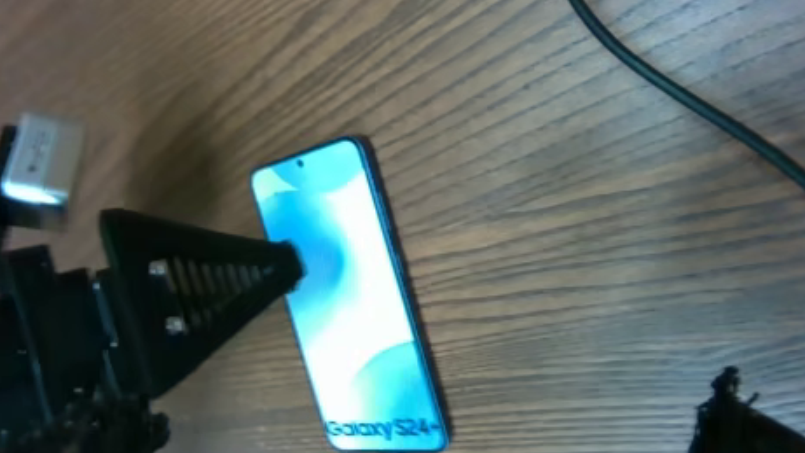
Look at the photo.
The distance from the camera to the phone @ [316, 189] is 11 inches.
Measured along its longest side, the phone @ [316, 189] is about 6 inches.
